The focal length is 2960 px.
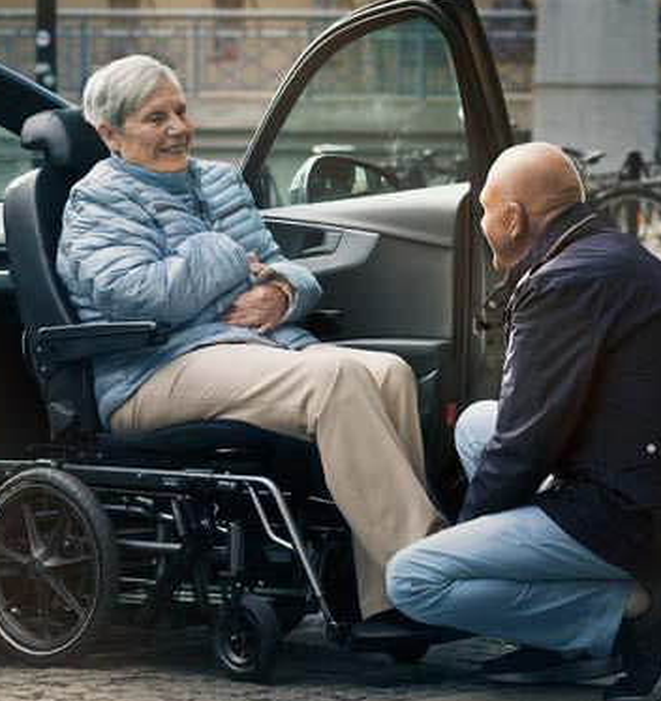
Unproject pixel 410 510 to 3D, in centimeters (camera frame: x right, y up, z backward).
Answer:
(18, -37, -684)

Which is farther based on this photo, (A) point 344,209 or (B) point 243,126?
(B) point 243,126

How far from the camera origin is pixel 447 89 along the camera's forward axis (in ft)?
25.7

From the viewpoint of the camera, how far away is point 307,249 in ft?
25.7

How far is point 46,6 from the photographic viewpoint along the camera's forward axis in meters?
25.4

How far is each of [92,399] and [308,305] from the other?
589 mm

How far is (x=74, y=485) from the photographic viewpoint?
695cm

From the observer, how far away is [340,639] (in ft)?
22.3

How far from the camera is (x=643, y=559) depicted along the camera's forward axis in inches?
256

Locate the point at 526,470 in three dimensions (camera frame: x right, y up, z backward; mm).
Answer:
(434, -266, -6555)

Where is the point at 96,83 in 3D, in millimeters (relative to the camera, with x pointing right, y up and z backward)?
(-567, 647, -7179)

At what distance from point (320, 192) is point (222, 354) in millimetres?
1064

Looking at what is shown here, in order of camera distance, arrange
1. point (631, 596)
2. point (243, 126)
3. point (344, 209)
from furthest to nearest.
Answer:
point (243, 126) → point (344, 209) → point (631, 596)

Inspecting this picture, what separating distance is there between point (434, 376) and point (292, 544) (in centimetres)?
68

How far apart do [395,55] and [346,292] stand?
20.5 ft

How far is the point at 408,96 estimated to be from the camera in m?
18.6

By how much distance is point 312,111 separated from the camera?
9086 mm

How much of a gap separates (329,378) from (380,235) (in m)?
0.79

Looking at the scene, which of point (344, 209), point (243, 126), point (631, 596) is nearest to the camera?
point (631, 596)

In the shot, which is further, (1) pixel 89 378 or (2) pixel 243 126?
(2) pixel 243 126

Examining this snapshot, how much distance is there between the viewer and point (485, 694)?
6.80 m

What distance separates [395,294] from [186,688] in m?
1.24
